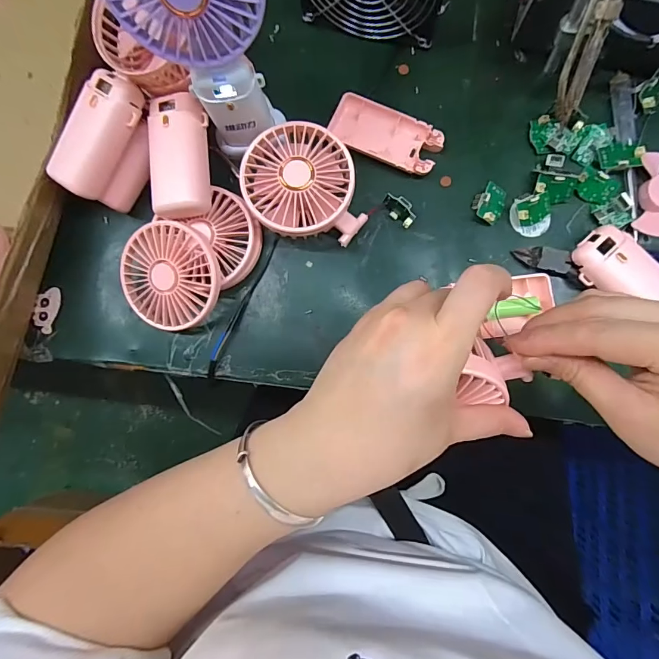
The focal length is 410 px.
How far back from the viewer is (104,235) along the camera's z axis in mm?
365

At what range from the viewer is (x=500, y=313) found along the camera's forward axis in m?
0.310

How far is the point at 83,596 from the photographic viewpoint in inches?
9.07

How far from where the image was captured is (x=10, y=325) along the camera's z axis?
339mm

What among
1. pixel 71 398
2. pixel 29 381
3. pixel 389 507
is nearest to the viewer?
pixel 389 507

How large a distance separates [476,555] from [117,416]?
3.252 ft

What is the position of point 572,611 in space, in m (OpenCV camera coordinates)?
(0.260, 0.297, 0.453)

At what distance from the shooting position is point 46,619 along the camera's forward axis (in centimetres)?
23.1

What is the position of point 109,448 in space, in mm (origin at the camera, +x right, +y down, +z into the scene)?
(-558, 296, 1079)

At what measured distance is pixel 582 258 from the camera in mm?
313

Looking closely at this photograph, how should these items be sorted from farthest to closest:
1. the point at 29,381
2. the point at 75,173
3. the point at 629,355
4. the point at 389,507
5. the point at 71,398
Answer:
the point at 71,398
the point at 29,381
the point at 389,507
the point at 75,173
the point at 629,355

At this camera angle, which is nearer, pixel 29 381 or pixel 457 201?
pixel 457 201

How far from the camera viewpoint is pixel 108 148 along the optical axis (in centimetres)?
31.0

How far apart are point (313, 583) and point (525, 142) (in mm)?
371

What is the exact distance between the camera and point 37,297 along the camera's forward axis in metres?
0.362

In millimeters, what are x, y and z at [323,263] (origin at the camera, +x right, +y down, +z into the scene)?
(-5, -59, 350)

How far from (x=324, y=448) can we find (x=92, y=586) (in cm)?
14.8

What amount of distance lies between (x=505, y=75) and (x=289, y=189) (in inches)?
8.61

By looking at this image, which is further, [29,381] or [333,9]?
[29,381]

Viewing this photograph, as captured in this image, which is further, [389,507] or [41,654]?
[389,507]

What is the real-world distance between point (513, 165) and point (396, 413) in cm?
25.8

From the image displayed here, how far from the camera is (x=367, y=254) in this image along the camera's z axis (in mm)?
348

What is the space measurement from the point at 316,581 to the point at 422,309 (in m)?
0.189
